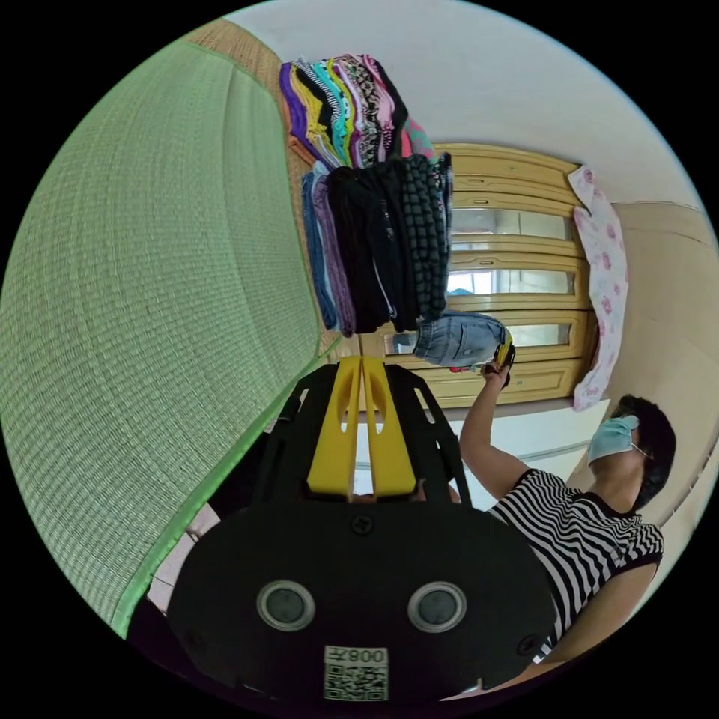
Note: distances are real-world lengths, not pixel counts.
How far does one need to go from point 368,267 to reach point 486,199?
1133mm

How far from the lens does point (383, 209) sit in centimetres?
32.2

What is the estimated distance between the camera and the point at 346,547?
4.2cm

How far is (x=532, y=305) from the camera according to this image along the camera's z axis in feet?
3.701

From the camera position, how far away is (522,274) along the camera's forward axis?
1050 millimetres

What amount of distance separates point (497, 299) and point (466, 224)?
52.4 centimetres

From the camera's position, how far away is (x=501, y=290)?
114.4 centimetres

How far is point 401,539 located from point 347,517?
16 millimetres

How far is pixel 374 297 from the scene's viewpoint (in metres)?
0.420

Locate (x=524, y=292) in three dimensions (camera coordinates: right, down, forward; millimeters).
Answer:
(1095, -494, 1107)

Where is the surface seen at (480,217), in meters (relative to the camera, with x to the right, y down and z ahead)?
(0.709, -0.885, 0.945)

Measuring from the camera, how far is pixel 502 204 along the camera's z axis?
833 mm

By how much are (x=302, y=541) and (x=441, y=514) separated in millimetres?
39

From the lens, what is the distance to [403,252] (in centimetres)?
39.3

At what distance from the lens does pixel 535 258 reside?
94.9 centimetres

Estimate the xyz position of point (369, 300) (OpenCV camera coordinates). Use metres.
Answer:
(0.017, -0.135, 0.423)
